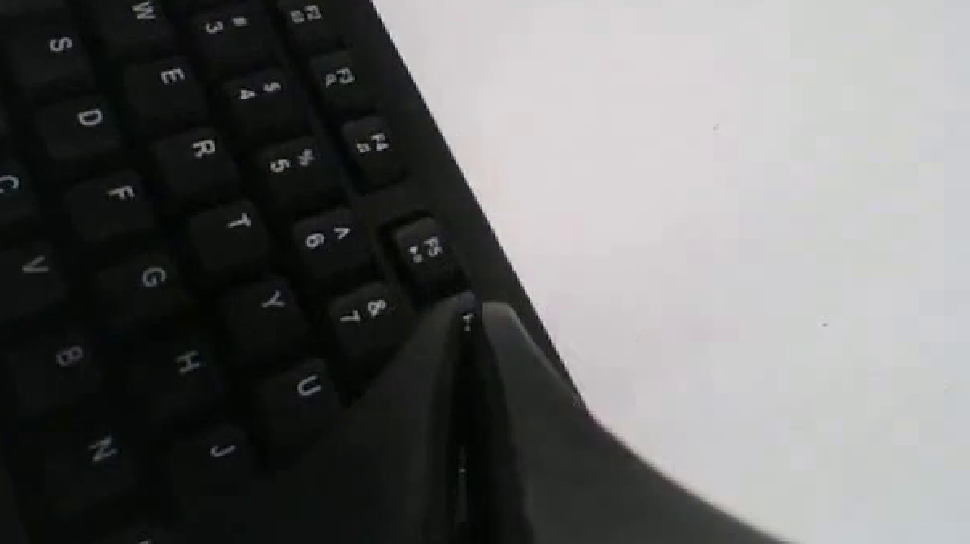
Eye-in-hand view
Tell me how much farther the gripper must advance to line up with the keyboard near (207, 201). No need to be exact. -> 0.06 m.
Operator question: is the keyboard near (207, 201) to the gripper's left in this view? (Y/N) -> Y.
